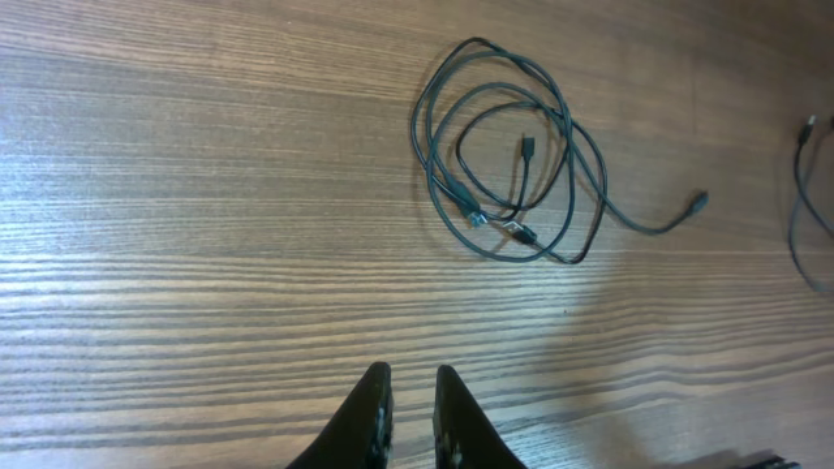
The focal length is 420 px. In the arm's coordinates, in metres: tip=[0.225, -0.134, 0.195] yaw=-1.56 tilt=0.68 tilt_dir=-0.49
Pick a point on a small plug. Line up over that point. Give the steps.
Small plug: pixel (519, 232)
Going straight down, the gripper lands at: (305, 321)
Offset right in the picture ≈ 0.172 m
Offset up in the picture ≈ 0.070 m
Picture right, in the arm's axes = (cos(yaw), sin(yaw)) = (cos(-1.56), sin(-1.56)) = (0.011, -1.000)
Picture up, in the arm's axes = (-sin(yaw), cos(yaw)) = (1.000, 0.011)
Move = offset right × picture right + offset up × picture up = 0.172 × (0.011, -1.000) + 0.070 × (1.000, 0.011) = (0.072, -0.171) m
New position = tip + move = (0.225, -0.134) + (0.072, -0.171) = (0.297, -0.305) m
Length of the move = √(0.072² + (-0.171)²) = 0.186 m
Lined up before the move (within 0.02 m)? 0.186 ≥ 0.02, so no
